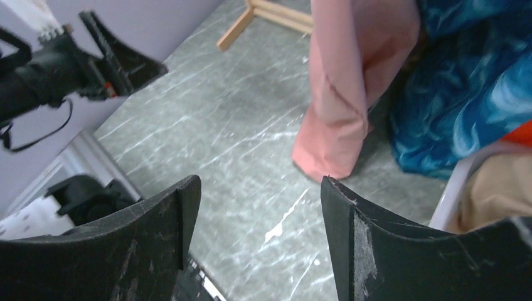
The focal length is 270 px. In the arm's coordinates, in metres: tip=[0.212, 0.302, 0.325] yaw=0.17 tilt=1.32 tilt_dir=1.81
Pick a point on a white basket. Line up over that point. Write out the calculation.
White basket: pixel (449, 204)
Going straight down, the gripper lands at: (322, 245)
Error right in the image: about 0.158 m
Error up in the image: about 0.030 m
Image right, in the arm's axes = (cos(yaw), sin(yaw)) = (cos(0.17), sin(0.17)) = (0.986, 0.169)
Image up, in the arm's axes = (-sin(yaw), cos(yaw)) = (-0.169, 0.986)
Move = error right * image right + error up * image up = 0.158 * (0.986, 0.169) + 0.030 * (-0.169, 0.986) = (0.151, 0.056) m
Target = tip + move = (0.212, 0.302) + (0.151, 0.056) = (0.363, 0.358) m
Length of the move = sqrt(0.151^2 + 0.056^2) = 0.161 m
Lined up to begin with (within 0.02 m)? 0.161 >= 0.02, so no
